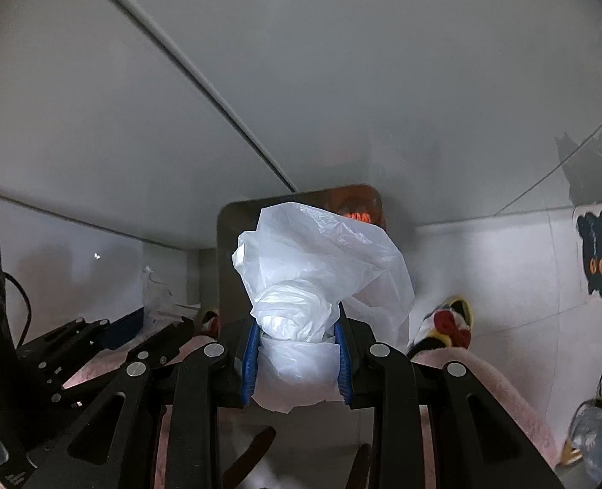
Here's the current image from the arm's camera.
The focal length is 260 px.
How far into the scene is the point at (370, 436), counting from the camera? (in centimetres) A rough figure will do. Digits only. 52
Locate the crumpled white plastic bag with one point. (319, 274)
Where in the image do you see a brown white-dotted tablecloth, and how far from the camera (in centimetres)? Not visible
